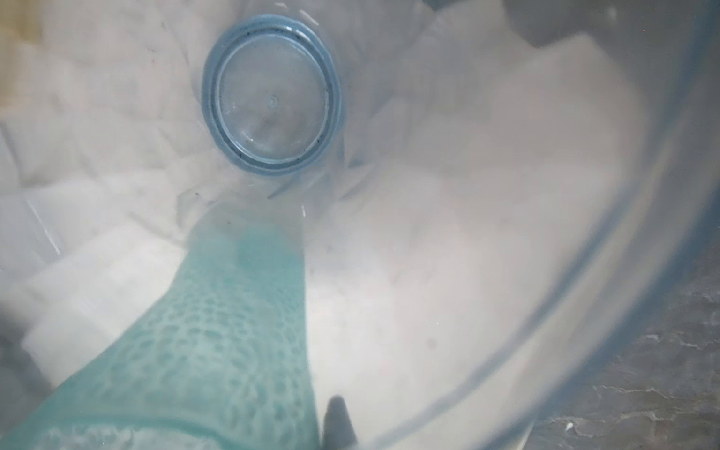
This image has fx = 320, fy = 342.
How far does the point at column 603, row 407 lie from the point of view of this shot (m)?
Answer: About 0.239 meters.
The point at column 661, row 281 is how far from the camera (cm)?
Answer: About 21.4 centimeters.
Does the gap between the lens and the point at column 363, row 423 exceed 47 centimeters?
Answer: No.
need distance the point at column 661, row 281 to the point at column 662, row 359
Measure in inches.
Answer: About 2.4 inches.
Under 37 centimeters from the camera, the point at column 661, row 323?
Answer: Yes.
